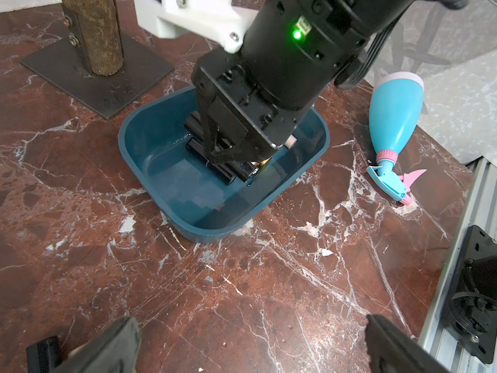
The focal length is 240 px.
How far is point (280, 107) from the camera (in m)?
0.15
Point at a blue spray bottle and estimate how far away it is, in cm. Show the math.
Position in the image: (396, 102)
Edge pixels: (395, 199), (400, 72)
Apparent size = sqrt((400 - 395)^2 + (199 - 72)^2) = 127 px
Real size ≈ 21.1 cm
Depth = focal length * real size / apparent size = 240 * 21.1 / 127 = 39.9 cm
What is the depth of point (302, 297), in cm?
28.0
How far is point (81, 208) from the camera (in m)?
0.26
